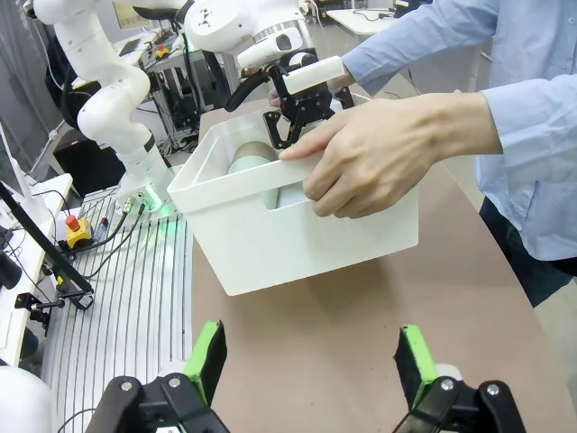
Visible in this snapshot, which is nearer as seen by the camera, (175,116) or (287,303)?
(287,303)

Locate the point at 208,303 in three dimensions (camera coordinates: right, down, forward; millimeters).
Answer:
(-143, 132, 564)

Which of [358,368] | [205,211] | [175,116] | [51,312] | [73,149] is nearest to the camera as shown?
[205,211]

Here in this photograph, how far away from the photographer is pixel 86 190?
2.203 meters

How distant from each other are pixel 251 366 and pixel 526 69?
2.116 ft

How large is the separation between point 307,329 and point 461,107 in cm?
39.7

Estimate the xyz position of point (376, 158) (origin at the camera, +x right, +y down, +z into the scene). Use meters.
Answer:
(0.075, -0.061, 0.258)

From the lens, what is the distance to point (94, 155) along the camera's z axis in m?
1.987

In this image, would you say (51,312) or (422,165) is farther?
(51,312)

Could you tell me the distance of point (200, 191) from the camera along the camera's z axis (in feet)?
1.118

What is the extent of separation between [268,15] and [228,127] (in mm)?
222

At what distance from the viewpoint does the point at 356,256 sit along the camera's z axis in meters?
0.419

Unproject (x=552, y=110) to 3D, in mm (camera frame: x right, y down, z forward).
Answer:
(247, -112, 212)

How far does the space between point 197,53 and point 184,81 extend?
0.418m

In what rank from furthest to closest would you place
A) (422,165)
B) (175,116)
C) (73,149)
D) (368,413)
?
(175,116) → (73,149) → (368,413) → (422,165)

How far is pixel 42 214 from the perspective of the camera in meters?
0.812

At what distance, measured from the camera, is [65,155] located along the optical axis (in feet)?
6.330

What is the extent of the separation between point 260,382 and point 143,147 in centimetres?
68.0

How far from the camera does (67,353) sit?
2.109ft

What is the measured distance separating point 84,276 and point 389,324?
0.816 m

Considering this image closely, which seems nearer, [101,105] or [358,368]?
[358,368]

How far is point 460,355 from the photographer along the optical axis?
0.433m

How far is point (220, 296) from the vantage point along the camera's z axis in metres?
0.571
